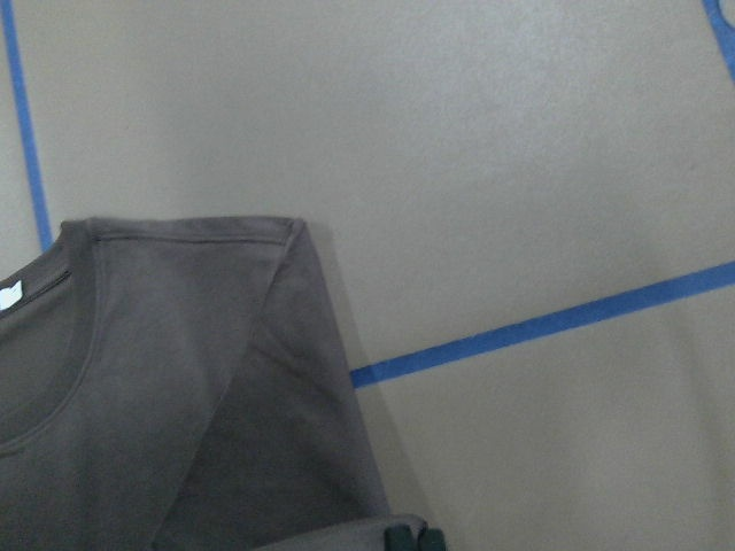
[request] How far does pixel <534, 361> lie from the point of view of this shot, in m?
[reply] I'd say 0.262 m.
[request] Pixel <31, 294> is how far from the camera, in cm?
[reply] About 34.0 cm.
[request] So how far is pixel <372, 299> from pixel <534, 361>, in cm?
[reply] 8.8 cm or so.
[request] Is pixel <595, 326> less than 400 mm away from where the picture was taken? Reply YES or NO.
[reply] YES
